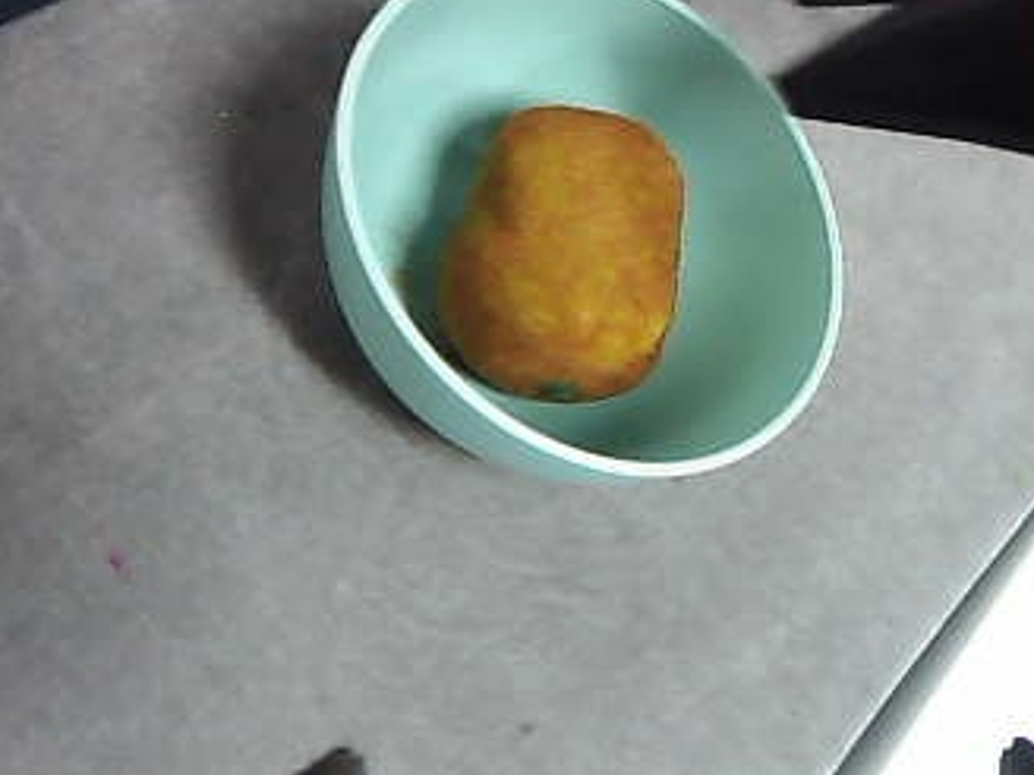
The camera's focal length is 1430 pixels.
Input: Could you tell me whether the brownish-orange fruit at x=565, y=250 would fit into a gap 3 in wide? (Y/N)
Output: Y.
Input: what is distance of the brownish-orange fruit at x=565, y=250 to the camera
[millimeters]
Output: It's roughly 307 mm from the lens.
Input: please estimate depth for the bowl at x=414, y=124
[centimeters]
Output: I'd estimate 33.1 cm.
